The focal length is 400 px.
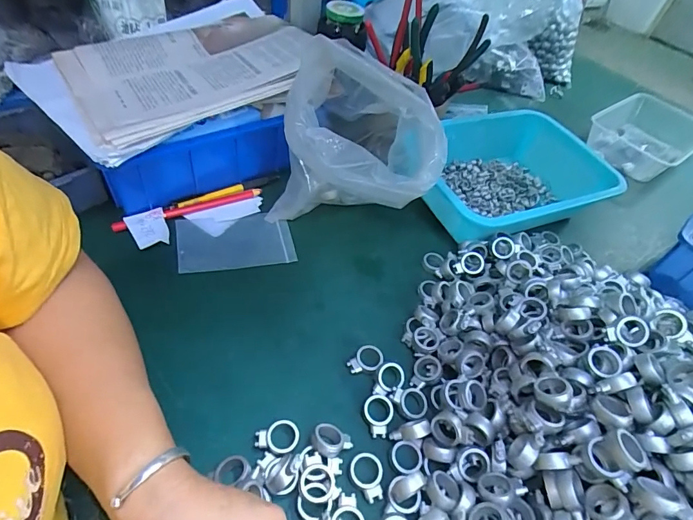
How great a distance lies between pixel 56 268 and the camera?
0.861ft

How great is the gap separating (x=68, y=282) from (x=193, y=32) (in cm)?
47.8

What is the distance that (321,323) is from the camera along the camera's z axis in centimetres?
41.1

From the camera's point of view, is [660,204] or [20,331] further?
[660,204]

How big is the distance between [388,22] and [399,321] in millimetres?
526

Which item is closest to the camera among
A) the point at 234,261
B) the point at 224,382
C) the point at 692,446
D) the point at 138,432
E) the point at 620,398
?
the point at 138,432

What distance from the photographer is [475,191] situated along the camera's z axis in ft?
1.827

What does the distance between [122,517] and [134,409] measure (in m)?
0.059

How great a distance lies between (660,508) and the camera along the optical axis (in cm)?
24.9

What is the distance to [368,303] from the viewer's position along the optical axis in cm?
43.2

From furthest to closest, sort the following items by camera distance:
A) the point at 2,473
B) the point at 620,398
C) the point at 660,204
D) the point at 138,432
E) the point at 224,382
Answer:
the point at 660,204, the point at 224,382, the point at 620,398, the point at 138,432, the point at 2,473

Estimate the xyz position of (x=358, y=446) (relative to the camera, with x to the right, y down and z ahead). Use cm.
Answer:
(1.0, 15.5, 33.4)

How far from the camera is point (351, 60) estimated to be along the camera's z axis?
44.9cm

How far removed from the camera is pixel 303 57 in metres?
0.447

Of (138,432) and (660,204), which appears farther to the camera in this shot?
(660,204)

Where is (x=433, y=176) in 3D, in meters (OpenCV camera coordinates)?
(0.085, -0.082, 0.390)

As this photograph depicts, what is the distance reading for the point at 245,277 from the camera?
1.436 ft

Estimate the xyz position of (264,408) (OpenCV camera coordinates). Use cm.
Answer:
(-7.1, 12.9, 34.7)

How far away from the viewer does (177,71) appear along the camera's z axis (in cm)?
51.6

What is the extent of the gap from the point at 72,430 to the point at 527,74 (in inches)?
33.18

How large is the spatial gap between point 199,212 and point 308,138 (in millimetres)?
190

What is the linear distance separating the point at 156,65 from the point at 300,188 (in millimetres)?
252

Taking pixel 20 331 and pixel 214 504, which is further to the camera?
pixel 20 331
